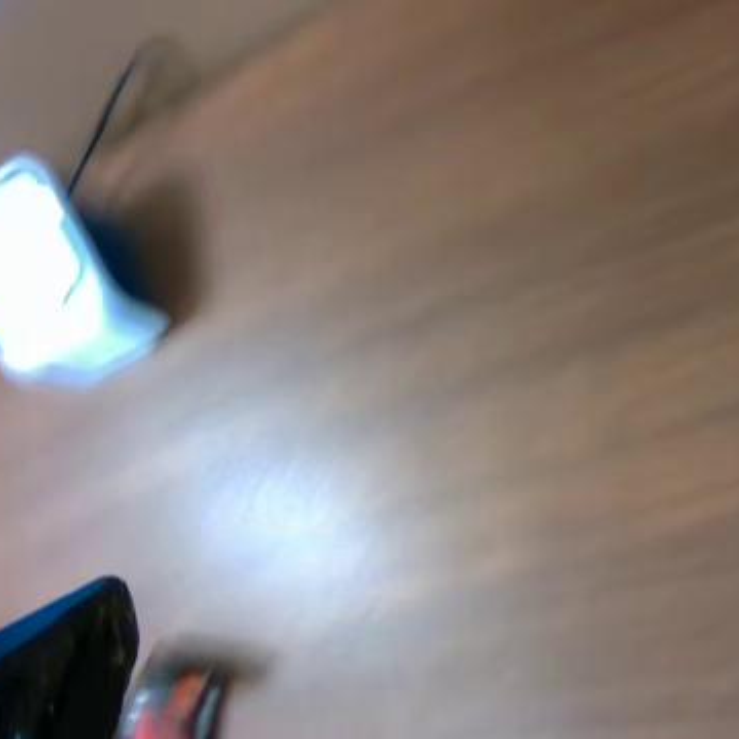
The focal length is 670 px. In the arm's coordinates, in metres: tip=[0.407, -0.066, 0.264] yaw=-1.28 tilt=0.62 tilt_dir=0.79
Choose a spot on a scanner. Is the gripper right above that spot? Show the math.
Scanner: pixel (40, 267)
Where the gripper would land: (627, 487)
Error right in the image ≈ -0.361 m
Error up in the image ≈ 0.133 m
Image right, in the arm's axes = (cos(yaw), sin(yaw)) = (cos(-1.28), sin(-1.28)) = (0.287, -0.958)
Image up, in the arm's axes = (-sin(yaw), cos(yaw)) = (0.958, 0.287)
Move = error right × image right + error up × image up = -0.361 × (0.287, -0.958) + 0.133 × (0.958, 0.287) = (0.024, 0.384) m
New position = tip + move = (0.407, -0.066) + (0.024, 0.384) = (0.431, 0.318) m
Distance to move = √(0.024² + 0.384²) = 0.385 m
Lined up (within 0.02 m)? 0.385 ≥ 0.02, so no
